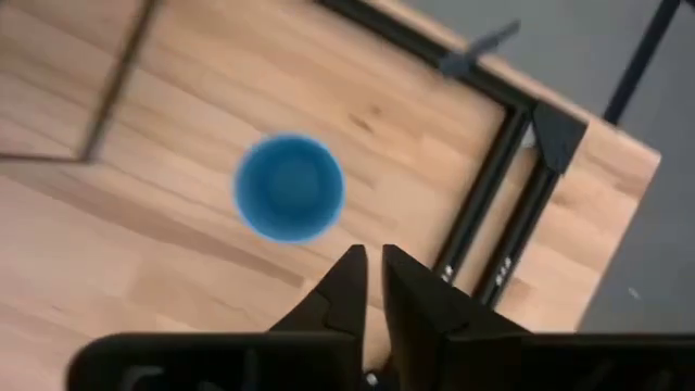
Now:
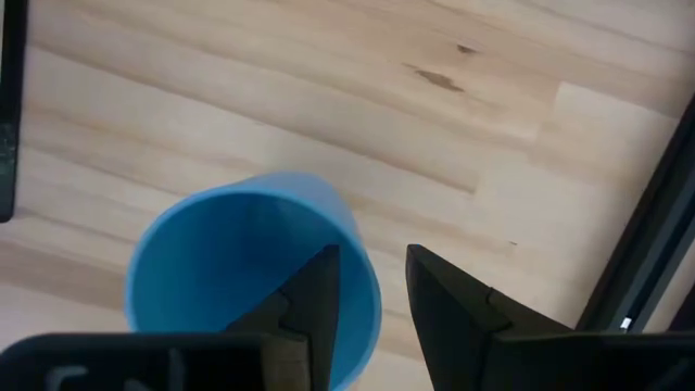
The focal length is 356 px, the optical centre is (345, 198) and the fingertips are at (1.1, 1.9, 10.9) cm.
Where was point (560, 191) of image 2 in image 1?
[422, 194]
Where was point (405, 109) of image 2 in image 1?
[340, 135]
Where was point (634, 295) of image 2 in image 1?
[453, 253]
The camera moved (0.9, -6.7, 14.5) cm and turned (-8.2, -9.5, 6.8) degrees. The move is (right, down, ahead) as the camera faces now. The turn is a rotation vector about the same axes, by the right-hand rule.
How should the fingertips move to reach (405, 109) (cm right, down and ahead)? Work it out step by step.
Same point in image 1: (340, 135)
Lens distortion: small
Corrected for the turn = (340, 135) rotated by (8.2, 9.5, -6.8) degrees = (389, 77)
Shift in y = 77 - 109 = -32 px
Pixels from centre = 77 - 198 = -121 px
Depth = (focal length · move down - pixels from centre · move ahead) / shift = (356 · (-6.7) - (-121) · 14.5) / (-32) = (-2385.2 - (-1754.5)) / (-32) = -630.7 / (-32) = 19.7 cm
Right of the camera = (x - centre x) · depth / focal length = (405 - 345) · 19.7 / 356 = 3.3 cm
Down from the camera = (y - centre y) · depth / focal length = (109 - 198) · 19.7 / 356 = -4.9 cm
Offset = (right, down, depth) - fingertips = (3.3, -4.9, 19.7) - (1.1, 1.9, 10.9) = (2.2, -6.8, 8.8) cm
Between the fingers? no
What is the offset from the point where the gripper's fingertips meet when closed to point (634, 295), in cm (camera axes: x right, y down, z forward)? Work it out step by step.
Same point in image 1: (453, 253)
Lens distortion: small
Corrected for the turn = (453, 253) rotated by (8.2, 9.5, -6.8) degrees = (523, 186)
Shift in x = 523 - 634 = -111 px
Pixels from centre = 523 - 345 = 178 px
Depth = (focal length · move right - pixels from centre · move ahead) / shift = (356 · 0.9 - 178 · 14.5) / (-111) = (320.4 - 2581) / (-111) = -2260.6 / (-111) = 20.4 cm
Right of the camera ≈ 16.8 cm
Down from the camera ≈ 5.7 cm
Offset = (right, down, depth) - fingertips = (16.8, 5.7, 20.4) - (1.1, 1.9, 10.9) = (15.7, 3.8, 9.5) cm
Between the fingers? no
